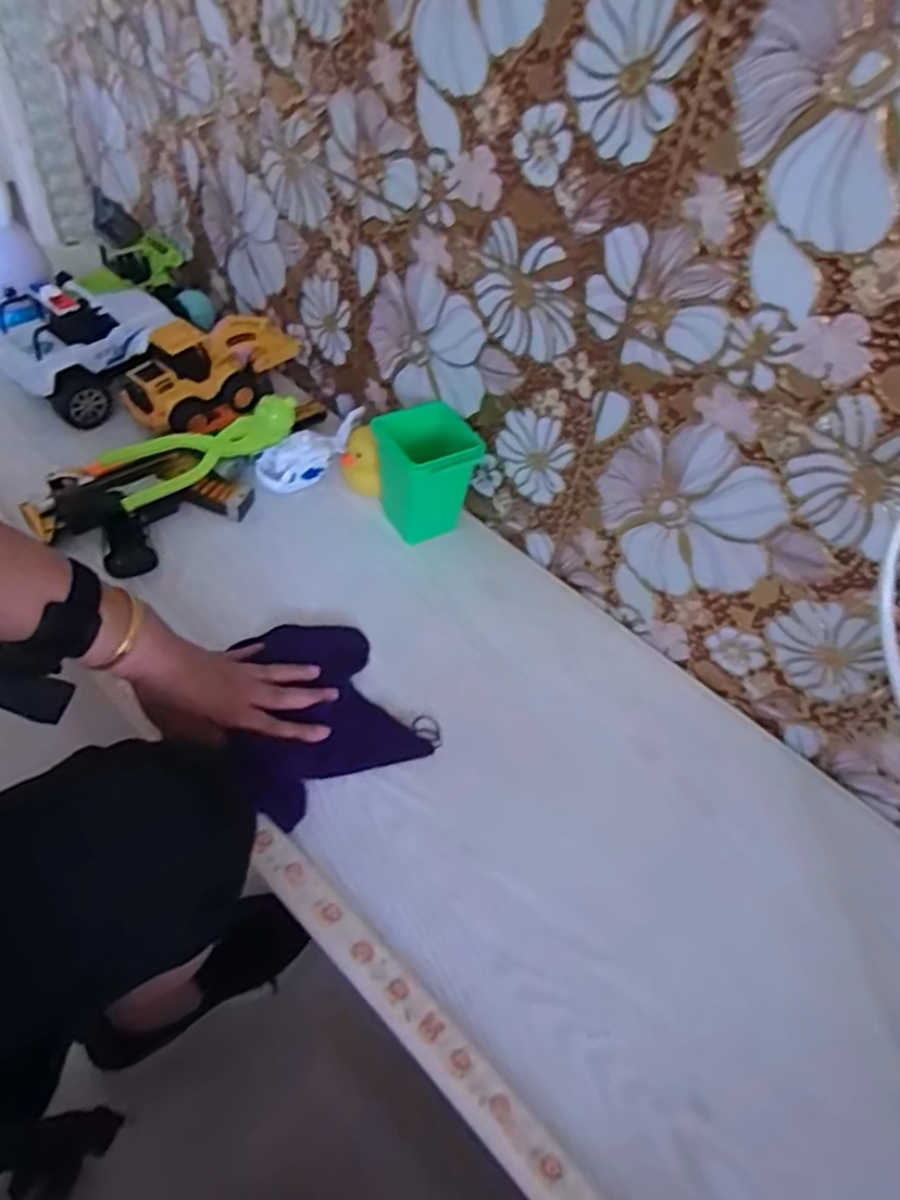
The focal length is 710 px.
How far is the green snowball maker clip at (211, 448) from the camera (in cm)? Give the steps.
Endpoints: (108, 468), (279, 396)
Actual size ~ 18.8 cm
Size in the image = sqrt((279 - 108)**2 + (468 - 396)**2) = 186 px
Distance from the camera = focal length * actual size / size in the image = 710 * 18.8 / 186 = 71.8 cm
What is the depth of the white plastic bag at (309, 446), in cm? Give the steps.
Endpoints: (257, 478), (364, 412)
Actual size ~ 13.5 cm
Size in the image = sqrt((364 - 257)**2 + (478 - 412)**2) = 126 px
Distance from the camera = focal length * actual size / size in the image = 710 * 13.5 / 126 = 76.1 cm
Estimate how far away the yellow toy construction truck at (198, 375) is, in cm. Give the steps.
Endpoints: (125, 372), (295, 358)
Actual size ~ 18.9 cm
Size in the image = sqrt((295 - 125)**2 + (372 - 358)**2) = 171 px
Distance from the camera = focal length * actual size / size in the image = 710 * 18.9 / 171 = 78.5 cm
